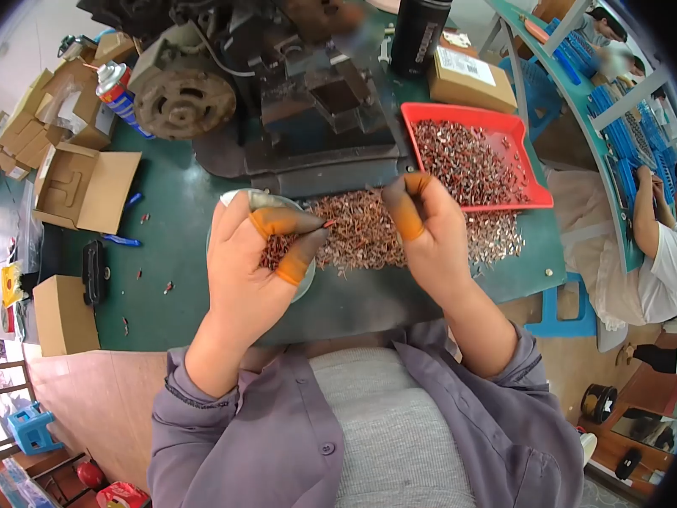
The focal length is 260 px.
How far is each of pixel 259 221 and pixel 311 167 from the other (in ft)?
0.56

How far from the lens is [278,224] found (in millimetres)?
170

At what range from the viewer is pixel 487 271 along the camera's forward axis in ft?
1.08

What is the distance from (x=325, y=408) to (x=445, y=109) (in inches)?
17.42

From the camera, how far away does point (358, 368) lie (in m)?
0.28

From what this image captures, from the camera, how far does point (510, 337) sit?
0.24m

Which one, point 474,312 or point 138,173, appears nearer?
point 474,312

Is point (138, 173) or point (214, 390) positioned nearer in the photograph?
point (214, 390)

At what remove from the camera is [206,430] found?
210mm

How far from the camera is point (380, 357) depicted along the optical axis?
11.82 inches

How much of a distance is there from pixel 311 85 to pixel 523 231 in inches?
14.46

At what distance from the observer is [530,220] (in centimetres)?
34.4

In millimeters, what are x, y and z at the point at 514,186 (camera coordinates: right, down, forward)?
(288, -113, 345)

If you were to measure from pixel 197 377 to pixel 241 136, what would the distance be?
0.31m

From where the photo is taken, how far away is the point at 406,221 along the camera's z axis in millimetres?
204

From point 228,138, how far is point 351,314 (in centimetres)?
34.0

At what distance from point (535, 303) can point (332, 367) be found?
1.27m

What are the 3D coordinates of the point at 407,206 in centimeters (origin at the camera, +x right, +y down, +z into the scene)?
(5.6, -3.8, 20.3)

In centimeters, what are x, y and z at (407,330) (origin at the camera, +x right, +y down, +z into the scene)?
(11.3, 12.2, 39.7)

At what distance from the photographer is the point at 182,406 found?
0.20m
